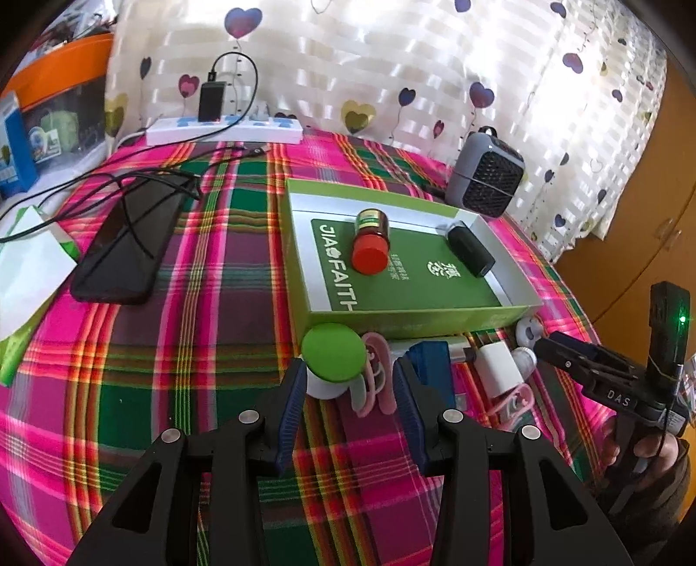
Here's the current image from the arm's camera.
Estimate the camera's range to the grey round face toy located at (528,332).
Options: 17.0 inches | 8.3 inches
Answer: 8.3 inches
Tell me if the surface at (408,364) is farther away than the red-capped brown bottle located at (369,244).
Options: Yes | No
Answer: No
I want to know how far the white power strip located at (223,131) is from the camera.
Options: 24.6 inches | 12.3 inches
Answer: 12.3 inches
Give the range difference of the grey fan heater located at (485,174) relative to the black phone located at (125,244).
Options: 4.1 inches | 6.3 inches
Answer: 6.3 inches
